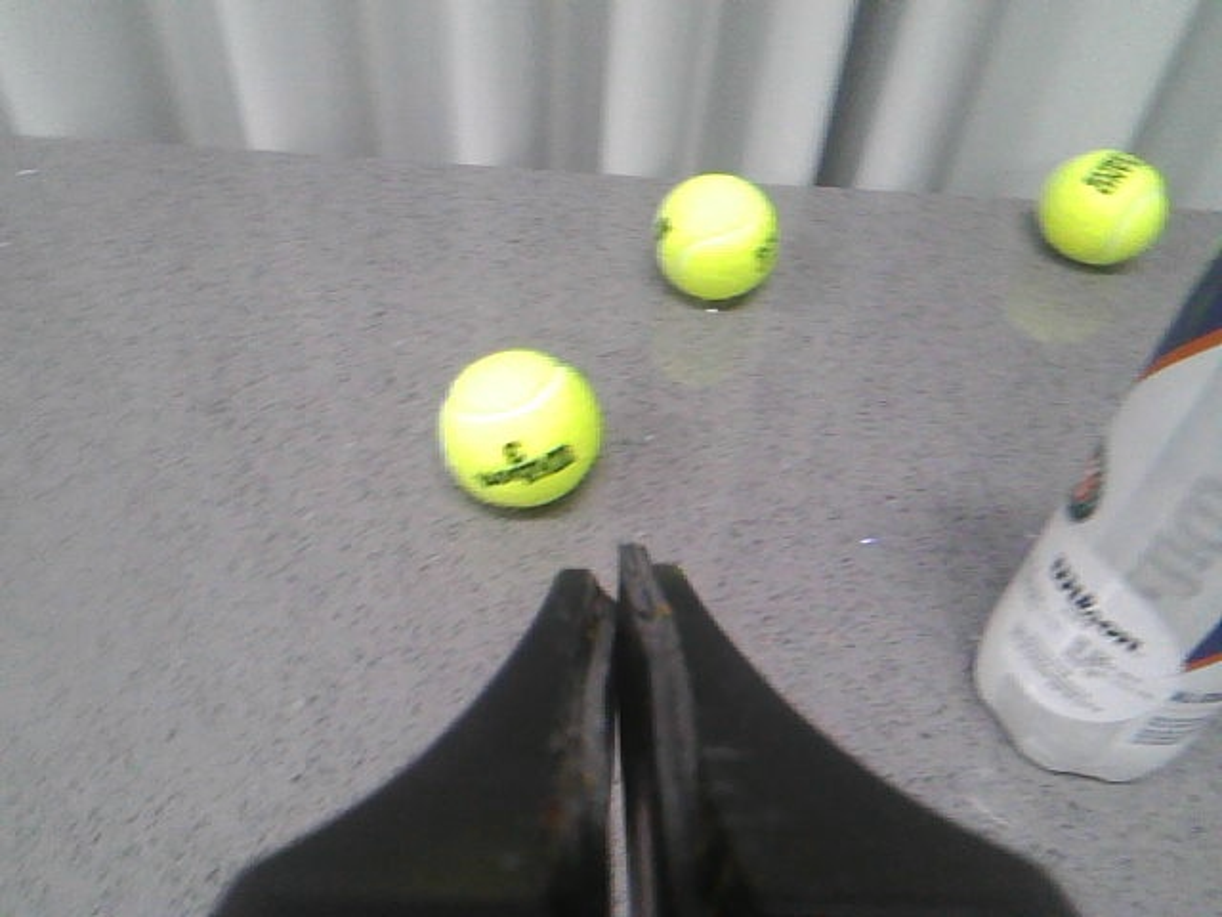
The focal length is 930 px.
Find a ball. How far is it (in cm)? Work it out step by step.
Pixel: (520, 419)
Edge pixels: (438, 428), (600, 428)
Size in pixels = 600 − 438 = 162 px
Physical size ≈ 6.7 cm
Distance from the camera = focal length × physical size ÷ size in pixels = 930 × 6.7 ÷ 162 = 38.5 cm
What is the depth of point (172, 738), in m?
0.329
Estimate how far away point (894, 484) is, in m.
0.438
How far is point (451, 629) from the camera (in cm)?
36.6
